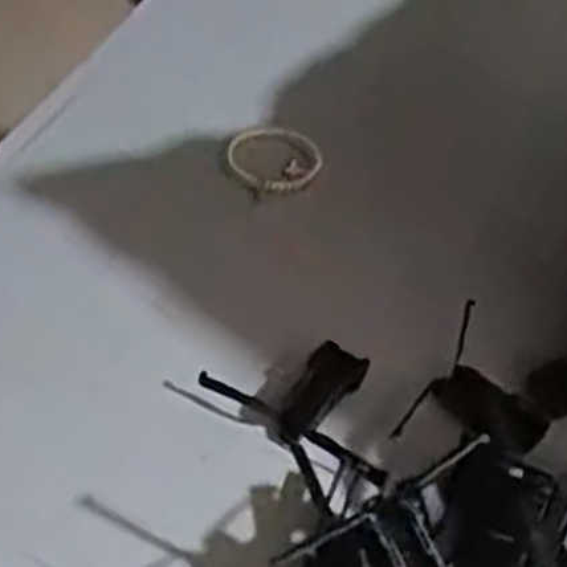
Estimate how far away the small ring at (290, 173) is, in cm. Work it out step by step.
Endpoints: (224, 162), (323, 162)
Actual span ≈ 5.0 cm
Apparent span = 323 − 224 = 99 px
Focal length ≈ 1060 px
Distance = focal length × actual span / apparent span = 1060 × 5.0 / 99 = 53.5 cm
